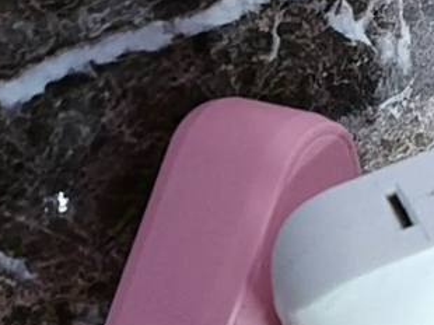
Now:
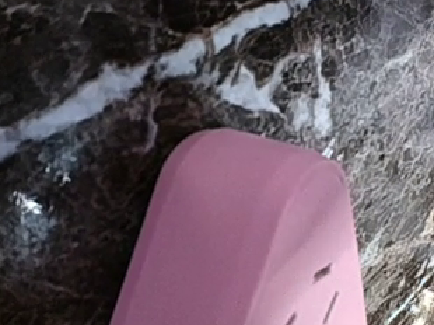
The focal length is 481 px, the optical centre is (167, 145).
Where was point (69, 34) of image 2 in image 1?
out of view
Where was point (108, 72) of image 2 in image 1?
out of view
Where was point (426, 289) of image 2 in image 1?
out of view
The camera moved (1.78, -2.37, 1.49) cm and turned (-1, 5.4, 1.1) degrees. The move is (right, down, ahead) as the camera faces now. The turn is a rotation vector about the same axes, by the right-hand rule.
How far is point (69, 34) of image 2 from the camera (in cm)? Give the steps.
Same point in image 1: out of view, so can't triangulate
Estimated depth ≈ 8.1 cm
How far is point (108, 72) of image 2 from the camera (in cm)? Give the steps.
Same point in image 1: out of view, so can't triangulate
Estimated depth ≈ 8.7 cm
